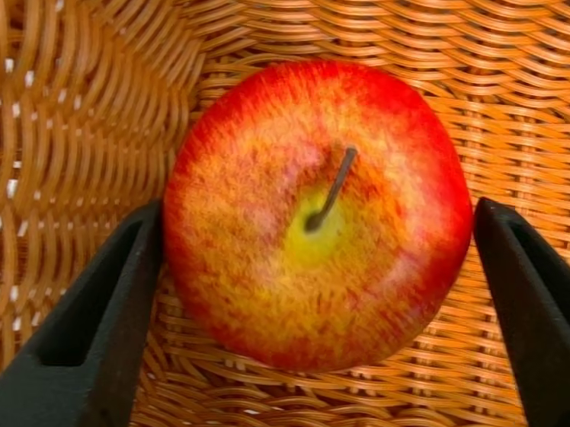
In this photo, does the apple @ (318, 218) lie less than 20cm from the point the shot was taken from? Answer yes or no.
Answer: yes
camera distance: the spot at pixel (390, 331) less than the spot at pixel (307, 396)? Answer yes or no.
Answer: yes
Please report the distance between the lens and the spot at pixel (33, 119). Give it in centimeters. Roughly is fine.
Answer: ~11cm
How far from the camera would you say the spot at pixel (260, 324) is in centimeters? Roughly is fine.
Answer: ~11cm
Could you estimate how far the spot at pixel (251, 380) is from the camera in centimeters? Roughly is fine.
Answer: ~17cm
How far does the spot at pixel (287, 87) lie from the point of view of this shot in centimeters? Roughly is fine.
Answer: ~11cm
